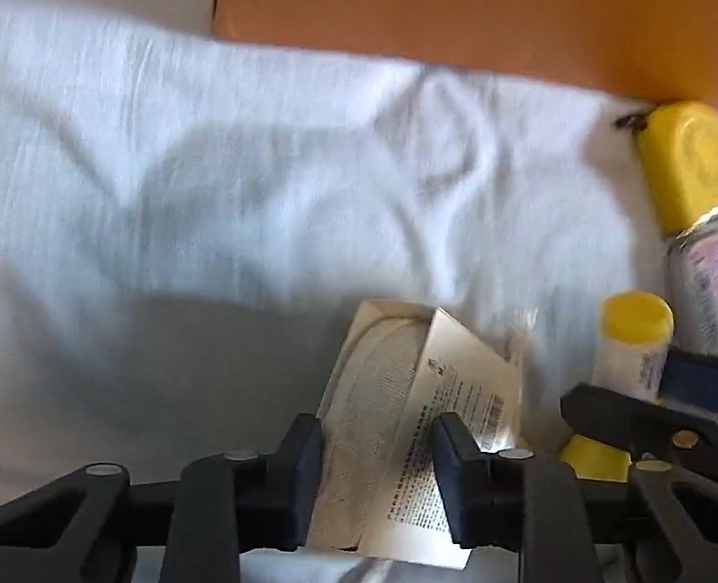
How far into the scene is the yellow tape measure seen at (692, 163), counting from the camera? Answer: I'd estimate 234 millimeters.
How far into the scene is the spot at pixel (399, 549), counting from the camera? Answer: I'd estimate 137 millimeters.
How far into the scene is the flat printed paper packet seen at (425, 392), counting from the camera? Answer: I'd estimate 142 millimeters.
How far into the scene is the spot at pixel (67, 288), counting from the camera? Answer: I'd estimate 172 millimeters.
How far into the scene is the spot at pixel (296, 154), counting from the camera? Answer: I'd estimate 199 millimeters.
